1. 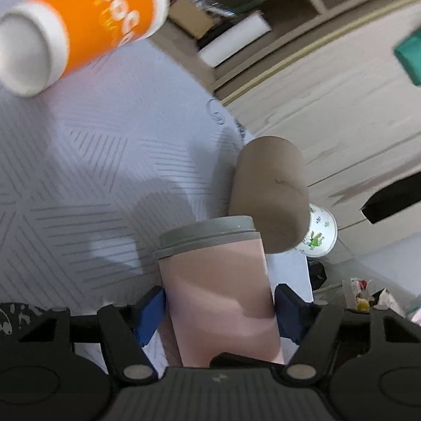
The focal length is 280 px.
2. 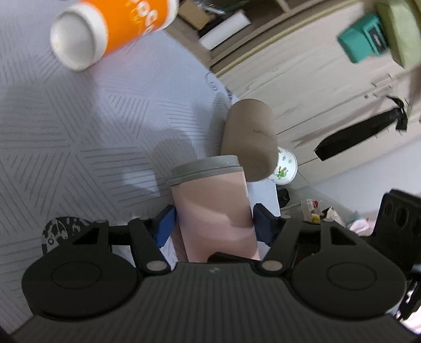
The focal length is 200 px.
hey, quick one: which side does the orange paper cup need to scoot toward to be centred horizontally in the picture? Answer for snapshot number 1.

right

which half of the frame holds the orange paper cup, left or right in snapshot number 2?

left

